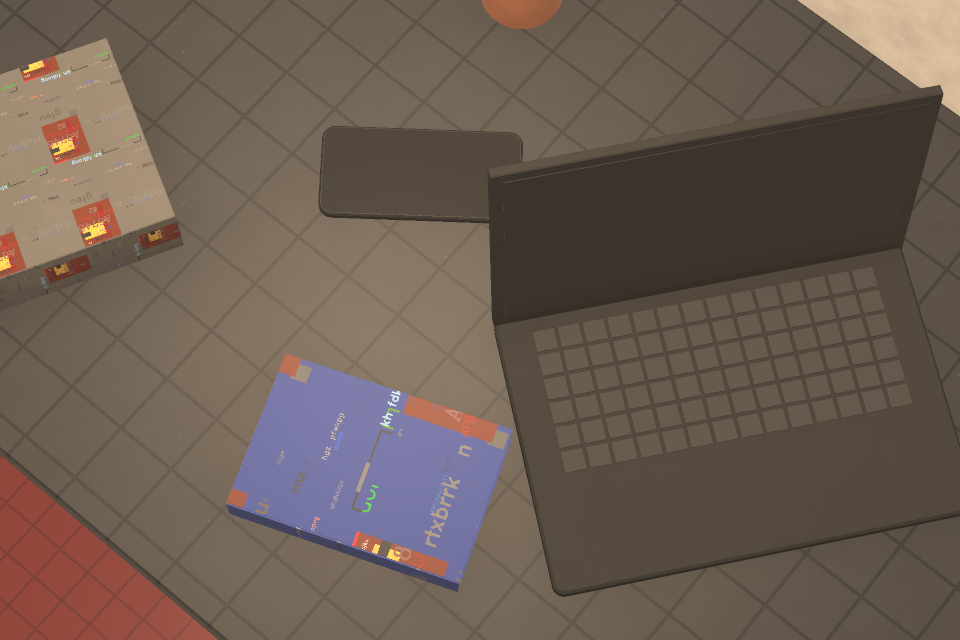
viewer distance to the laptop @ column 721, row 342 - 1.61 m.
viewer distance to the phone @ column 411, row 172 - 1.65 m.
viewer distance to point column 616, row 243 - 1.55 m.
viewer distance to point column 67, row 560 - 2.49 m.
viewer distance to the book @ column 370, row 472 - 1.55 m.
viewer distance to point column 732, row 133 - 1.46 m.
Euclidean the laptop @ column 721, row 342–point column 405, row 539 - 0.28 m.
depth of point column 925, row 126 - 1.50 m.
